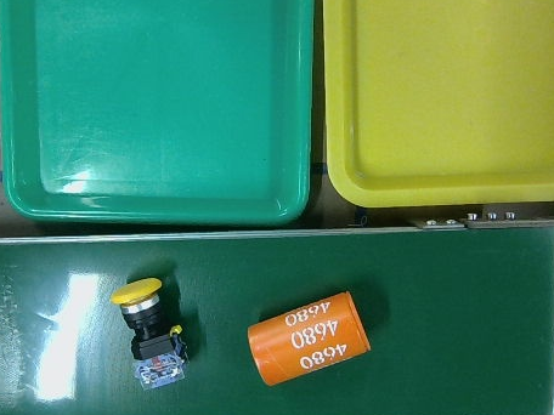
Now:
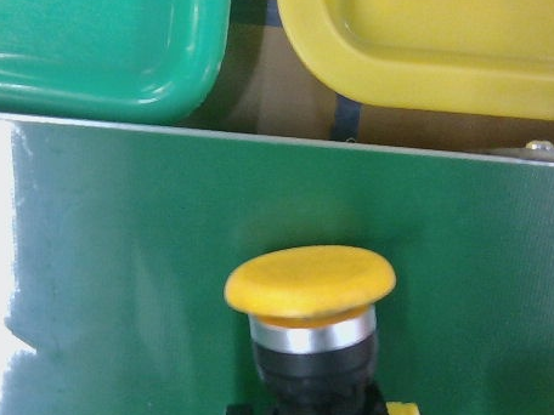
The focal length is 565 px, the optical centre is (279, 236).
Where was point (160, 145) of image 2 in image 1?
[296, 239]
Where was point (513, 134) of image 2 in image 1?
[435, 207]
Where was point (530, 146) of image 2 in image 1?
[427, 222]
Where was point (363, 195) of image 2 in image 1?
[367, 248]
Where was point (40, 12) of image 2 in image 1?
[230, 180]
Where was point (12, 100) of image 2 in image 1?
[228, 220]
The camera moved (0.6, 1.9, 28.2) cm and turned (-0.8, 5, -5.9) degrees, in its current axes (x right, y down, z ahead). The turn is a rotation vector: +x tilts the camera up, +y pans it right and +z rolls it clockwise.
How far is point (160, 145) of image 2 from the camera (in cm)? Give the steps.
In image 1: (296, 239)
Lens distortion: small
Without the rotation = (296, 239) rotated by (0.8, -5, 5.9) degrees = (247, 230)
Parallax in x = 247 − 160 = 87 px
Pixels from centre = 247 − 279 = -32 px
Depth = (focal length × move right − pixels from centre × move ahead) / parallax = (565 × 0.6 − (-32) × 28.2) / 87 = (339 − (-902.4)) / 87 = 1241.4 / 87 = 14.3 cm
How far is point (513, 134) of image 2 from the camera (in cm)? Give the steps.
In image 1: (435, 207)
Lens distortion: small
Without the rotation = (435, 207) rotated by (0.8, -5, 5.9) degrees = (386, 213)
Parallax in x = 386 − 513 = -127 px
Pixels from centre = 386 − 279 = 107 px
Depth = (focal length × move right − pixels from centre × move ahead) / parallax = (565 × 0.6 − 107 × 28.2) / (-127) = (339 − 3017.4) / (-127) = -2678.4 / (-127) = 21.1 cm
